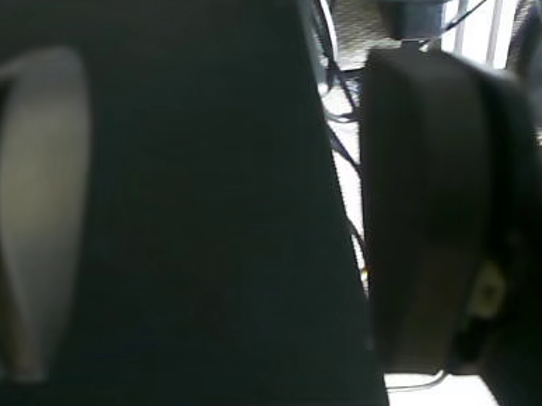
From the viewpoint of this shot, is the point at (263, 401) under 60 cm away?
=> yes
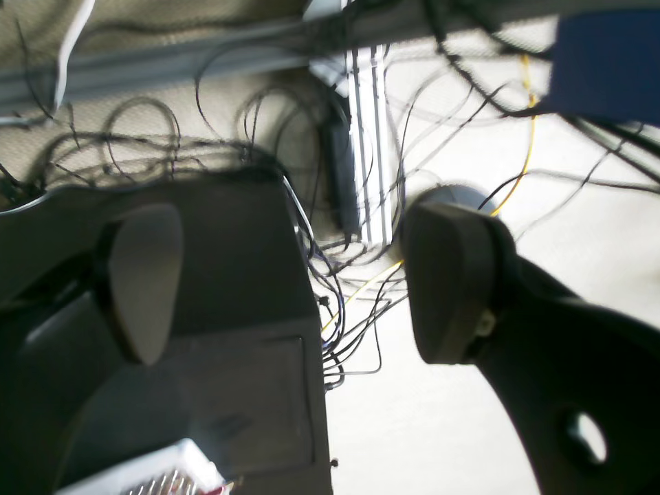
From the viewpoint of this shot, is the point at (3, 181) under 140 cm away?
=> yes
